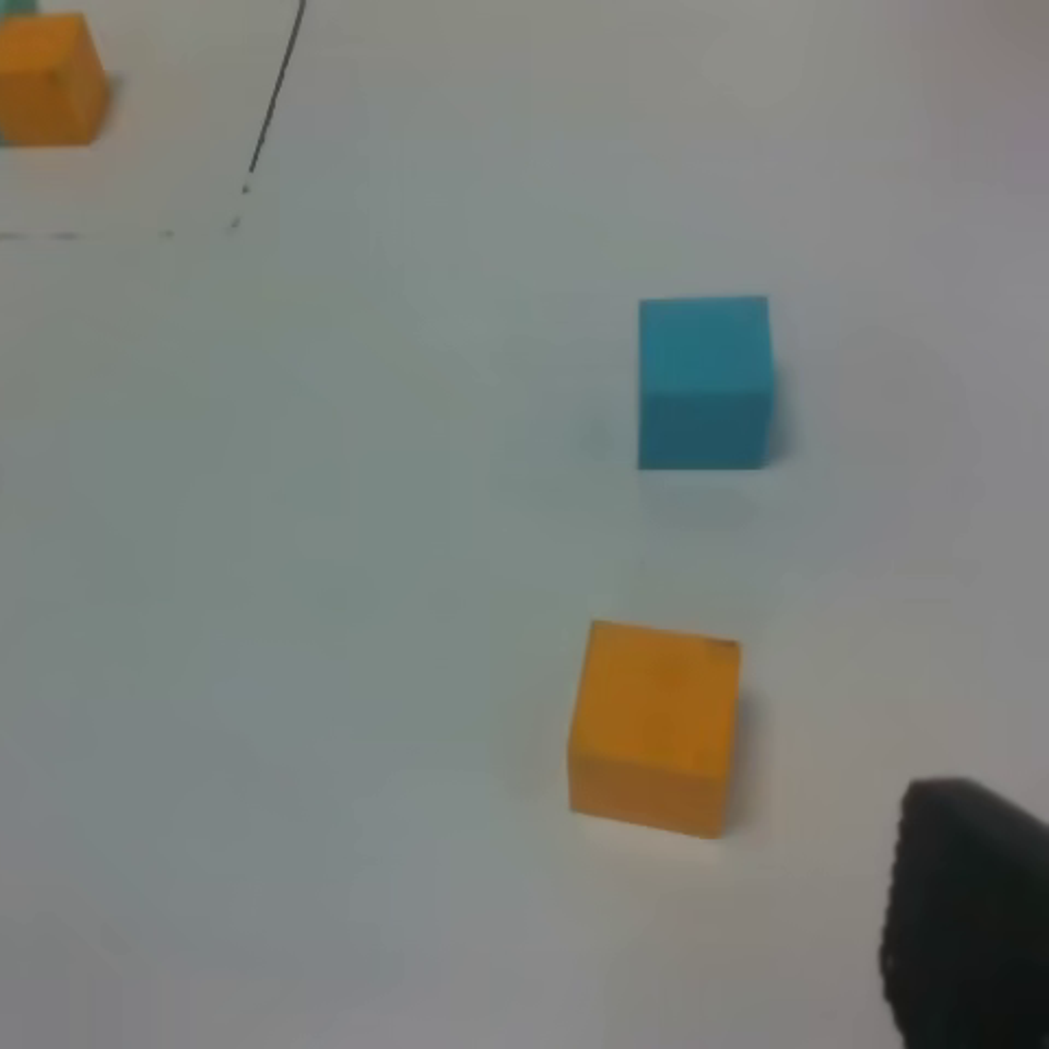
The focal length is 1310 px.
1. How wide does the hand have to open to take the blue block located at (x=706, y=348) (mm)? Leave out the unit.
40
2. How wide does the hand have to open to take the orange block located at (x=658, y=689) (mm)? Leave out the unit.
40
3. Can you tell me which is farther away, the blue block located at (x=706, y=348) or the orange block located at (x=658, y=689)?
blue block
